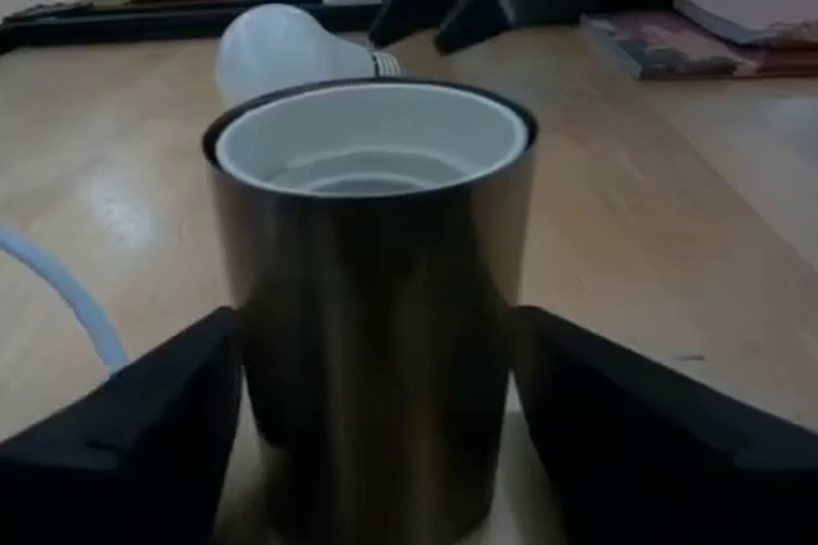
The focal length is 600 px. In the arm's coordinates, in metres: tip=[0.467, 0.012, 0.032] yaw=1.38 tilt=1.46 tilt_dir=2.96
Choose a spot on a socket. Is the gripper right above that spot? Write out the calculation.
Socket: pixel (373, 289)
Going straight down, the gripper lands at: (382, 333)
Gap right in the image ~ -0.003 m
Gap up in the image ~ -0.024 m, after correcting for the viewing angle (in raw pixels, the point is above the landing spot)
Image right, in the arm's axes = (cos(yaw), sin(yaw)) = (cos(1.38), sin(1.38)) = (0.190, 0.982)
Image up, in the arm's axes = (-sin(yaw), cos(yaw)) = (-0.982, 0.190)
Move = gap right * image right + gap up * image up = -0.003 * (0.190, 0.982) + (-0.024) * (-0.982, 0.190) = (0.023, -0.008) m
Goal = tip + move = (0.467, 0.012) + (0.023, -0.008) = (0.490, 0.004) m
Length of the move = sqrt(0.023**2 + (-0.008)**2) = 0.024 m
Lined up (within 0.02 m)? 0.024 >= 0.02, so no
